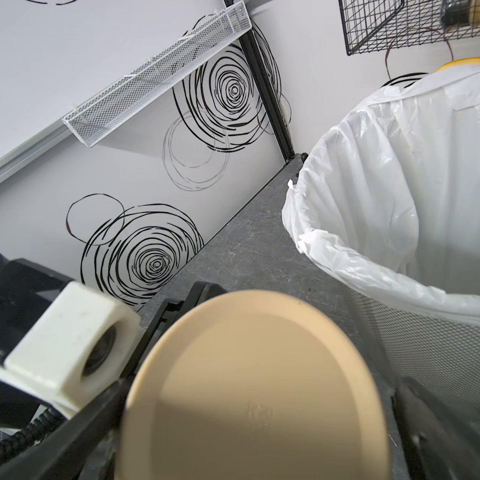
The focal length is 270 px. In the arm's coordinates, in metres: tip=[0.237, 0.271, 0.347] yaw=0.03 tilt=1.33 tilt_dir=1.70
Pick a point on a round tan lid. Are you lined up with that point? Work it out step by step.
Round tan lid: pixel (255, 395)
Where the gripper would land if lowered vertically: (266, 392)
Error right in the image: about 0.000 m
Error up in the image: about -0.005 m
Image right, in the arm's axes = (cos(yaw), sin(yaw)) = (cos(0.03), sin(0.03)) = (1.000, 0.030)
Image up, in the arm's axes = (-sin(yaw), cos(yaw)) = (-0.030, 1.000)
Move = error right * image right + error up * image up = 0.000 * (1.000, 0.030) + (-0.005) * (-0.030, 1.000) = (0.000, -0.005) m
Target = tip + move = (0.237, 0.271) + (0.000, -0.005) = (0.237, 0.266) m
Length of the move = sqrt(0.000^2 + (-0.005)^2) = 0.005 m
Lined up (within 0.02 m)? 0.005 < 0.02, so yes
